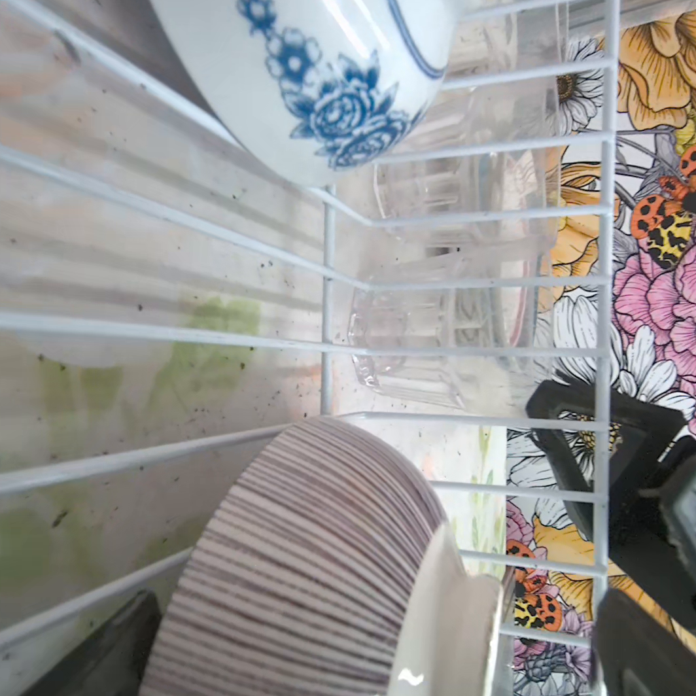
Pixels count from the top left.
Distance from the jaw tips to the blue-and-white floral bowl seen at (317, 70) along the approach axis? A rough figure will do. Reply in plain English.

About 5 cm along the axis.

What left-right and up-down translation of the end effector aligns it with the blue-and-white floral bowl, leaving depth alone? A rough figure will do. Reply in plain English.

1 cm left and 10 cm up, then it's aligned.

